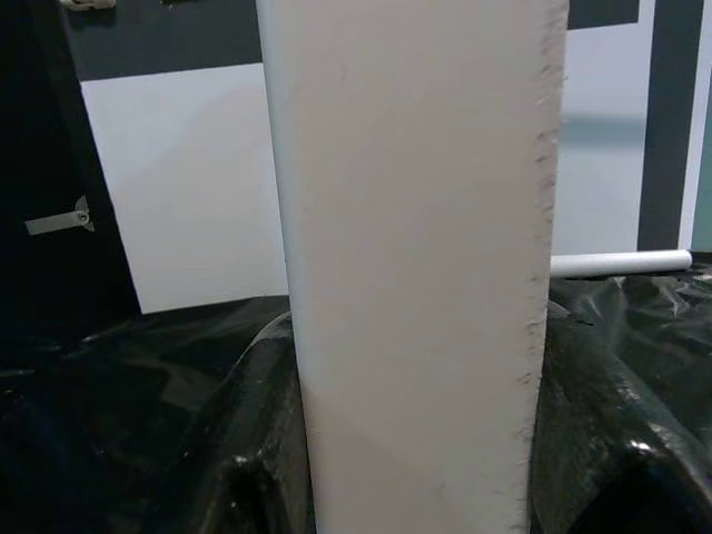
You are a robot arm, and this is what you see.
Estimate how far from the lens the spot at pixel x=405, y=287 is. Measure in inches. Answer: 2.5 inches
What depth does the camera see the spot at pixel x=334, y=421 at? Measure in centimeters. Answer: 6.5 centimeters
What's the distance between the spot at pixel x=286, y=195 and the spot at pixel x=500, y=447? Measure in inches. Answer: 1.8 inches
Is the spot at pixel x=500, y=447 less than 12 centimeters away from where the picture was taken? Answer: yes
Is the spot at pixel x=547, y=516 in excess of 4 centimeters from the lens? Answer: yes
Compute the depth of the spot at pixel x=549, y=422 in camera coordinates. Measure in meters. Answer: 0.063 meters
